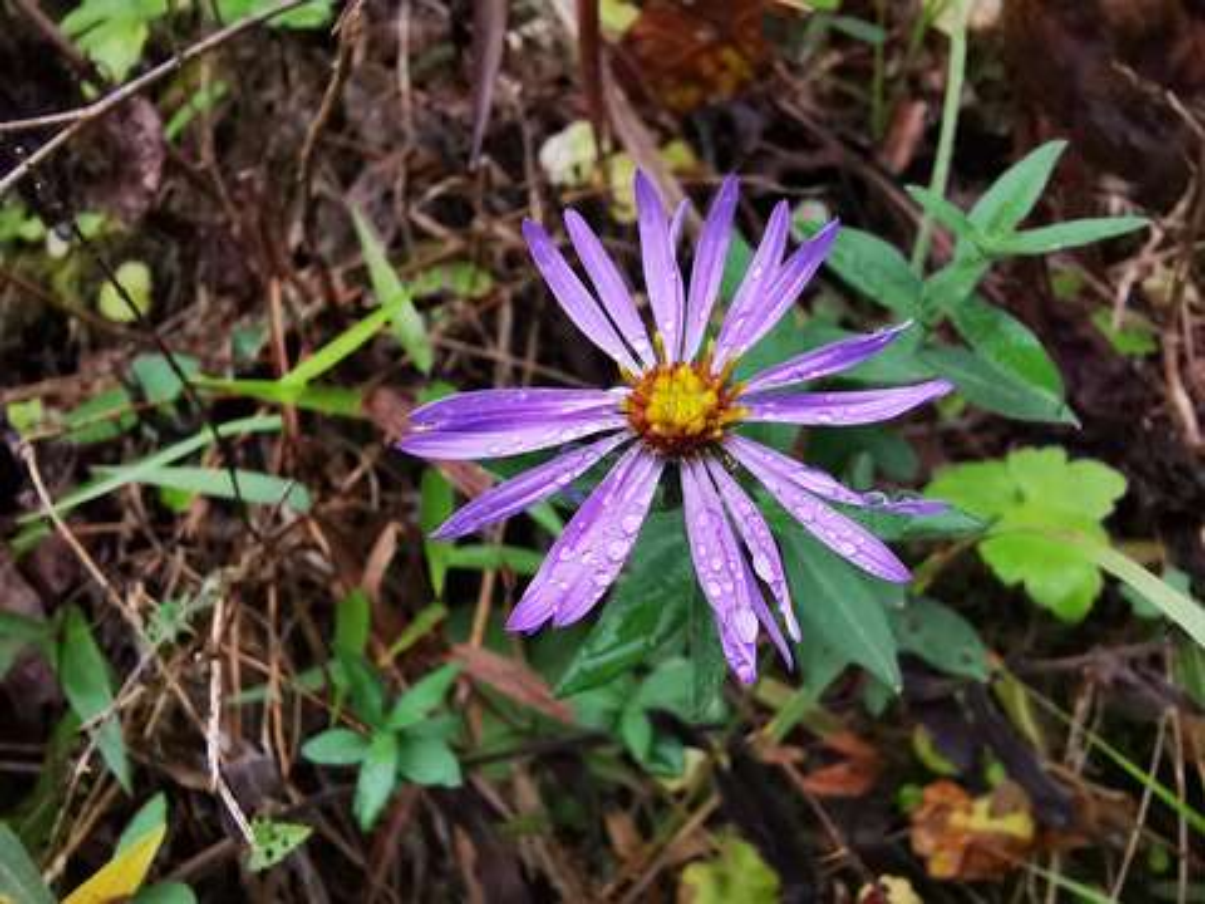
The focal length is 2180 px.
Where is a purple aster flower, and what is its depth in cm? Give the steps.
Position in the image: (674, 425)
Endpoints: (407, 450), (950, 385)
Size in the image = √((950 - 407)² + (450 - 385)²) = 547 px
Actual size ≈ 4.0 cm
Distance = focal length × actual size / size in the image = 2180 × 4.0 / 547 = 15.9 cm
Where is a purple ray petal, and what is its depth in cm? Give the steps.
Position in the image: (508, 435)
Endpoints: (400, 448), (626, 420)
Size in the image = √((626 - 400)² + (448 - 420)²) = 228 px
Actual size ≈ 1.6 cm
Distance = focal length × actual size / size in the image = 2180 × 1.6 / 228 = 15.3 cm
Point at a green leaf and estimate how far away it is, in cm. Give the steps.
Position in the image: (219, 483)
Endpoints: (94, 468), (307, 495)
Size in the image = √((307 - 94)² + (495 - 468)²) = 215 px
Actual size ≈ 1.9 cm
Distance = focal length × actual size / size in the image = 2180 × 1.9 / 215 = 19.3 cm
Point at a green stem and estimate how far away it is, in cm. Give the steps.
Position in the image: (945, 136)
Endpoints: (920, 272), (965, 13)
Size in the image = √((965 - 920)² + (272 - 13)²) = 263 px
Actual size ≈ 2.3 cm
Distance = focal length × actual size / size in the image = 2180 × 2.3 / 263 = 19.1 cm
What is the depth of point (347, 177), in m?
0.232
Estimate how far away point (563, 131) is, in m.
0.227
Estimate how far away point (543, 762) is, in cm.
19.4
